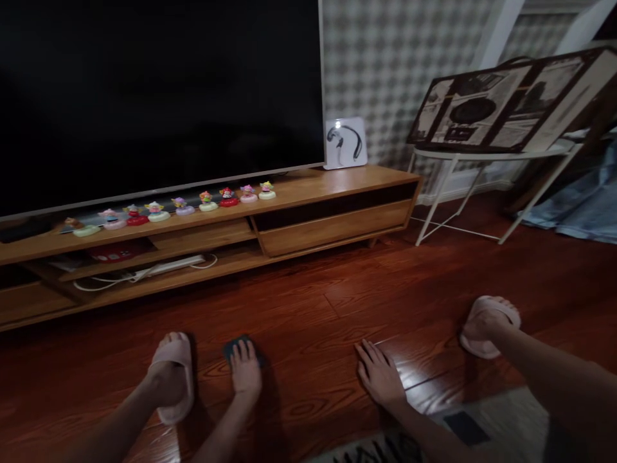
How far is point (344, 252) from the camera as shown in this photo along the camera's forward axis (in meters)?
1.005

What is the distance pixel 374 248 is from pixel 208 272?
0.749 meters

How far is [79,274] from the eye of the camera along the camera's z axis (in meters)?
0.553

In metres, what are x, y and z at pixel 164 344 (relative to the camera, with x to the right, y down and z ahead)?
(-0.438, 0.457, 0.581)

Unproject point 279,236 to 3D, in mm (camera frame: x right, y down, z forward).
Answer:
(-98, 22, 673)

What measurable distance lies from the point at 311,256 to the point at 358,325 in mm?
426

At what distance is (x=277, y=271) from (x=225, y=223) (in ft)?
1.351

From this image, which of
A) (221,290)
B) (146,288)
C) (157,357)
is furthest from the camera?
(221,290)

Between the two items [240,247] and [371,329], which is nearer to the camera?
[371,329]

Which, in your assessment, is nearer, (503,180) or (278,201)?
(278,201)

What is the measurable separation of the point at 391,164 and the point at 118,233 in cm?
124.6

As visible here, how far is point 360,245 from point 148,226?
33.60 inches

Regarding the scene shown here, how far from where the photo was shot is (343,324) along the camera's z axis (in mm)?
669

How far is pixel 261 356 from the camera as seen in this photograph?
1.916 feet

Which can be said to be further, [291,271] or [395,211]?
[291,271]

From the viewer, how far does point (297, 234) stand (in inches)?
27.42

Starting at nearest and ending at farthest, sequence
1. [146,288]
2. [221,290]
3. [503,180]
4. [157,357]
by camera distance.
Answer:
[157,357] → [146,288] → [221,290] → [503,180]

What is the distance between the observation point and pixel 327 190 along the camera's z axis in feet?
2.279

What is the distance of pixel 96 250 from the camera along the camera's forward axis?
0.534 metres

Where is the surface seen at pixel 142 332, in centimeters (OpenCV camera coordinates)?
(-57.9, 46.6, 65.7)

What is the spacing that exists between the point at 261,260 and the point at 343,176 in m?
0.543

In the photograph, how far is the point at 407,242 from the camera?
3.466ft

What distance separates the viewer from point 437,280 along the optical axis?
2.739 ft
